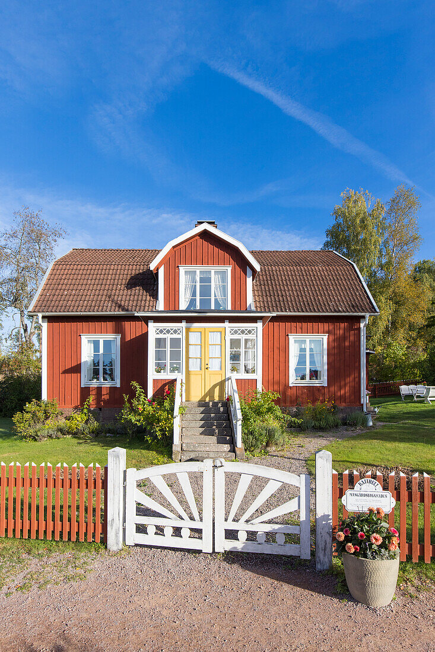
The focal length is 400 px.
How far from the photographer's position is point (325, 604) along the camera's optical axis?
4.00 meters

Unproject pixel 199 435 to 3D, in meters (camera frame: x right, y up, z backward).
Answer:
(-0.50, -2.98, -10.98)

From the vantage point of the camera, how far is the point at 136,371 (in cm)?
1458

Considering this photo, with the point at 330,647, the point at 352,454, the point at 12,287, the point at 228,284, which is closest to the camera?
the point at 330,647

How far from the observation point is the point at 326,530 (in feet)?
15.2

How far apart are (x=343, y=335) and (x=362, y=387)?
202 centimetres

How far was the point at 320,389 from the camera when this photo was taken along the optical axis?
14766 millimetres

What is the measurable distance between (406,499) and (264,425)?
672 centimetres

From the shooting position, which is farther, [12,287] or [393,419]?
[12,287]

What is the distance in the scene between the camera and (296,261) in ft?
58.3

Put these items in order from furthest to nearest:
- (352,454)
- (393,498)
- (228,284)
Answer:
1. (228,284)
2. (352,454)
3. (393,498)

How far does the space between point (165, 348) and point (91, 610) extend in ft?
33.1

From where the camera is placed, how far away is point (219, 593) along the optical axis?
4.19m

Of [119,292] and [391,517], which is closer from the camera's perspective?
[391,517]

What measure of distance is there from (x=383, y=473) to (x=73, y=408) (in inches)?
423

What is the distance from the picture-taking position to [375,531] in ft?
13.6

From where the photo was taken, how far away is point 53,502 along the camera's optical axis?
6.78 m

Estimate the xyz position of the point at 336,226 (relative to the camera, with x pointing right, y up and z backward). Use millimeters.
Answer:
(9598, 8046, -32500)

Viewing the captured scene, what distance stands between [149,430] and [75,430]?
8.32 ft

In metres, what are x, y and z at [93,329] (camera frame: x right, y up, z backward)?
(-4.54, -0.12, -14.77)

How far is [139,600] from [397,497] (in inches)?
128

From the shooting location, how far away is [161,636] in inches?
139

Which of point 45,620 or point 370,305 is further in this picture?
point 370,305
